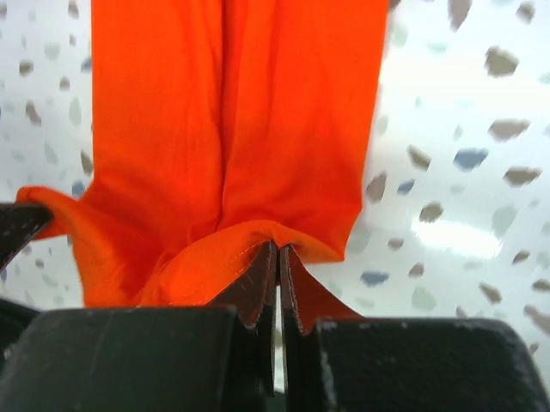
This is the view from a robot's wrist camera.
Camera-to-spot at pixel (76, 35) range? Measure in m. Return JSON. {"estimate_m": 0.255}
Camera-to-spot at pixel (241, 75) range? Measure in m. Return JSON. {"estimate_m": 0.223}
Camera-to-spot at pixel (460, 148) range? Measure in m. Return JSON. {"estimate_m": 0.212}
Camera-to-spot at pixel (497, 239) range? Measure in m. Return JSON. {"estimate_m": 0.220}
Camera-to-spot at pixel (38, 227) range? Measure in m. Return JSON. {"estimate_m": 0.202}
